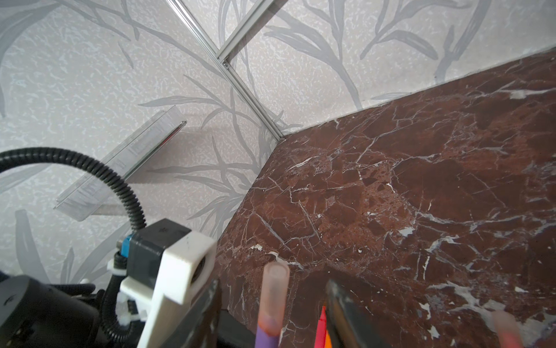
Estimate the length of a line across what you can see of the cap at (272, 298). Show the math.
Real span ≈ 1.5 cm
Edges: (260, 297), (285, 300)
Span in the image = √((285 - 260)² + (300 - 297)²) = 25 px
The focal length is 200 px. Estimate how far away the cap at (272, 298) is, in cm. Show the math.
Depth = focal length × real span / span in the image = 200 × 1.5 / 25 = 12.0 cm
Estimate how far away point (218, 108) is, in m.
0.776
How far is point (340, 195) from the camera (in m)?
0.444
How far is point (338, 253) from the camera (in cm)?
35.9
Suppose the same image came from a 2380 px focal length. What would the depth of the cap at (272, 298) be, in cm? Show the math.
Depth = focal length × real span / span in the image = 2380 × 1.5 / 25 = 142.8 cm
